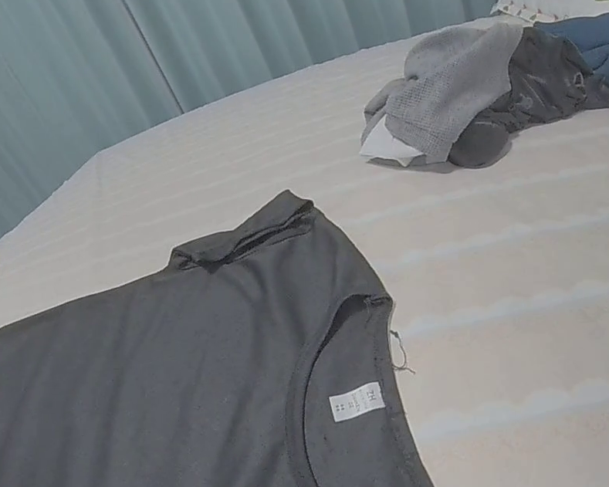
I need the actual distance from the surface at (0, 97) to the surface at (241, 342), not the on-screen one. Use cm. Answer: 213.7 centimetres
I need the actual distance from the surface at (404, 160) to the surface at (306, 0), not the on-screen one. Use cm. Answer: 124.7 centimetres
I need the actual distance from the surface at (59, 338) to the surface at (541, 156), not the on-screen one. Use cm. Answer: 57.9 centimetres
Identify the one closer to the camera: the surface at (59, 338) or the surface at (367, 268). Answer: the surface at (367, 268)
